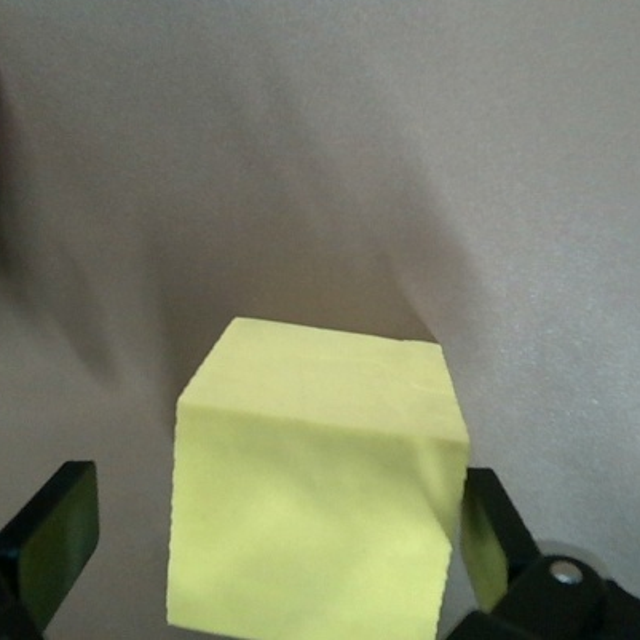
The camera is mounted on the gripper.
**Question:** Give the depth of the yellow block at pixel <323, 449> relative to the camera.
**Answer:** 13.2 centimetres

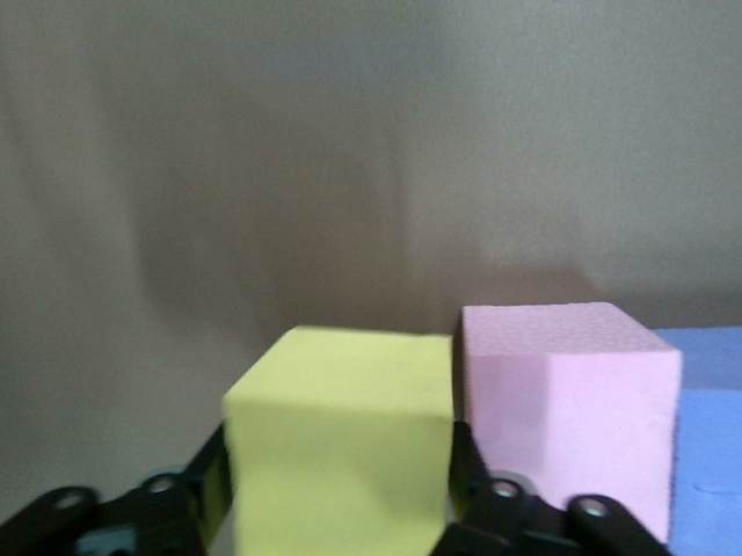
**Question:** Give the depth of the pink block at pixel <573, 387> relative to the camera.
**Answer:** 13.5 centimetres

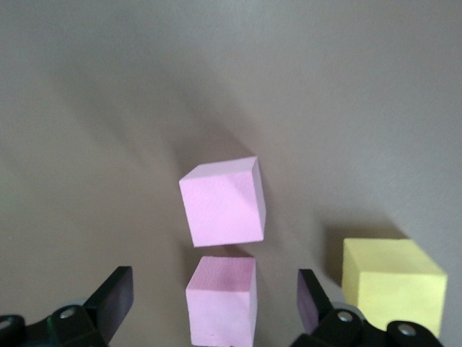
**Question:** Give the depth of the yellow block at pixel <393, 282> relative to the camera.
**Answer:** 22.3 centimetres

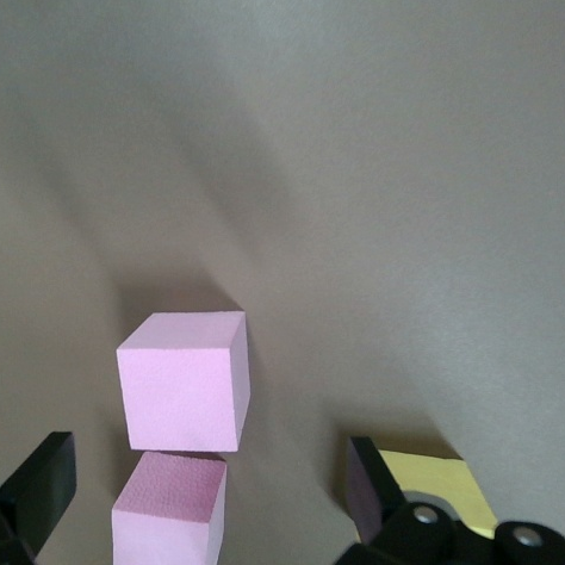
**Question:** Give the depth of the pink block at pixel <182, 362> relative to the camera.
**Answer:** 23.7 centimetres

